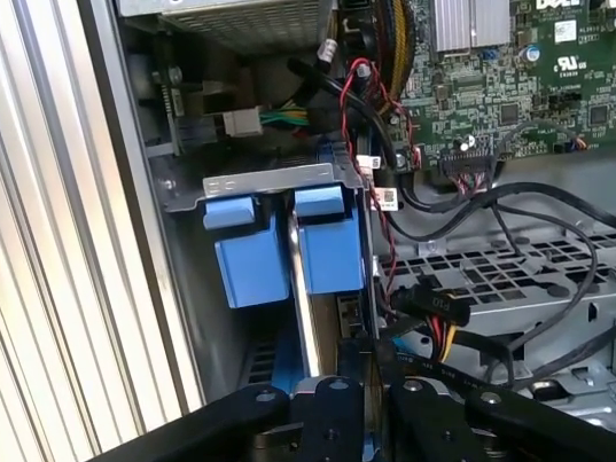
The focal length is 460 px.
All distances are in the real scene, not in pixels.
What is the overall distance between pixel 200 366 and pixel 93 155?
0.646 ft

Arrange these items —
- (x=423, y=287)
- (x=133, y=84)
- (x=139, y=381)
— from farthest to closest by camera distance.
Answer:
(x=139, y=381) → (x=423, y=287) → (x=133, y=84)

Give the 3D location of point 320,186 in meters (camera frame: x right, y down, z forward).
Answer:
(0.004, -0.015, 0.156)

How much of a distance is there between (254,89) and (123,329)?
20.5 cm

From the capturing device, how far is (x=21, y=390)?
36.4cm

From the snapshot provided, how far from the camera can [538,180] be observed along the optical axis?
298mm

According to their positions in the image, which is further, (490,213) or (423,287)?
(490,213)

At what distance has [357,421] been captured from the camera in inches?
3.63

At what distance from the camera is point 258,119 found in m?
0.203

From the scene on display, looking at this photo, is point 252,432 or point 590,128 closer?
point 252,432

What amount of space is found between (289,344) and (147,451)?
0.180m

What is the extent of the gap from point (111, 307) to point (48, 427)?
0.396 feet

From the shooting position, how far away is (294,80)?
273 millimetres

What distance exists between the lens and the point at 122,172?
0.144m

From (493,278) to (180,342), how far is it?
186 millimetres

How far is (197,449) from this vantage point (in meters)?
0.089

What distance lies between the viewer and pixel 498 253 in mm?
294

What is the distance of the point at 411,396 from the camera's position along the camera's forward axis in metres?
0.104

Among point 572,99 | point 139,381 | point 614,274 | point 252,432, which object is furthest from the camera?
point 139,381

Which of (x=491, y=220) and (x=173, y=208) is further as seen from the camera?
(x=491, y=220)

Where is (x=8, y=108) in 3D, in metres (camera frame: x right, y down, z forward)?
(-0.193, -0.079, 0.299)

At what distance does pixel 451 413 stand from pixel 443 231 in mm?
226

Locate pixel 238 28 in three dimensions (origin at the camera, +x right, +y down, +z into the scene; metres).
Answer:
(-0.026, -0.075, 0.167)
